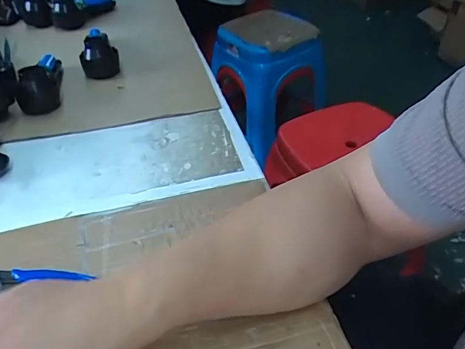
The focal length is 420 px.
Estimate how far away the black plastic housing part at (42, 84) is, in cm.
61.5
